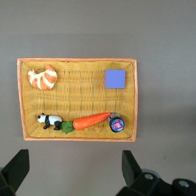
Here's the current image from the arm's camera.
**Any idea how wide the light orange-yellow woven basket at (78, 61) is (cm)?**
Approx. 28.0 cm.

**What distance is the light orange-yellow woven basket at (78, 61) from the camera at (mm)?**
Approx. 527 mm.

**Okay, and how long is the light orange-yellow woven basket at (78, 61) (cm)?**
Approx. 39.9 cm.

